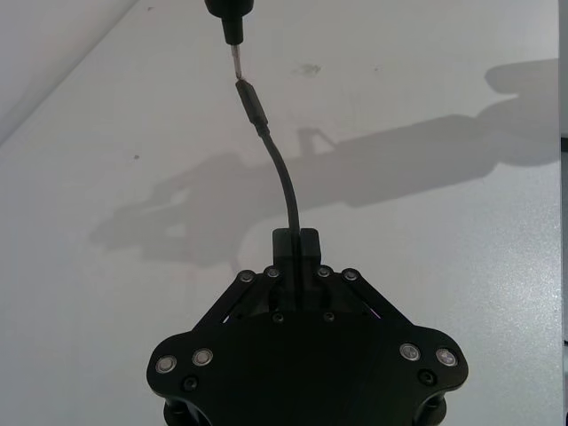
Give me the range from the camera to the surface at (493,148). Report lengths in inches. Digits only. Answer: 11.9
Give me the range from the camera to the surface at (520,216). Report lengths in inches. Digits only. Answer: 10.5
Give me the range from the camera to the surface at (481,165). Report lengths in inches. Digits only. Answer: 11.7
Give me the range from the camera to the surface at (218,113). Report lengths in inches. Digits only. Answer: 15.3
Give me the range from the camera to the surface at (469,55). Report lengths in inches. Digits only. Answer: 14.6
Give me the range from the camera to the surface at (447,176). Report lengths in inches. Digits only. Answer: 11.6
The surface at (544,347) is how far from the camera? Report lengths in inches. Digits only. Answer: 8.6
